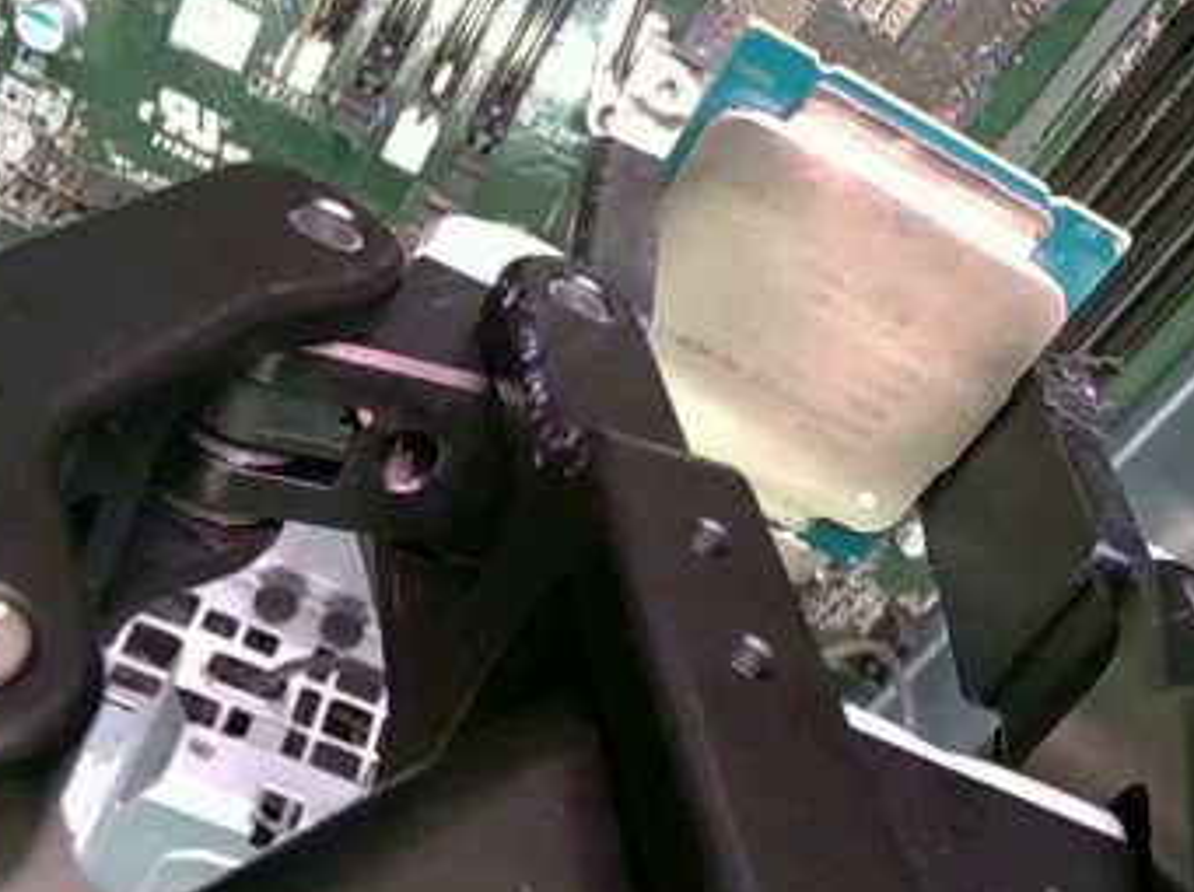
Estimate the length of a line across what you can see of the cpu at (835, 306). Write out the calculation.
Physical size ≈ 4.3 cm
Edges: (659, 203), (1004, 405)
Apparent size = √((1004 − 659)² + (405 − 203)²) = 400 px
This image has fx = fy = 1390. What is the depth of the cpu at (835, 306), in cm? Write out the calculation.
Depth = focal length × physical size / apparent size = 1390 × 4.3 / 400 = 14.9 cm
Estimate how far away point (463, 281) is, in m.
0.117
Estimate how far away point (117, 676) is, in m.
0.297
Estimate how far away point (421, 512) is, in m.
0.107
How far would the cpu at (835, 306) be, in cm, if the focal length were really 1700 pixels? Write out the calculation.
Depth = focal length × physical size / apparent size = 1700 × 4.3 / 400 = 18.3 cm
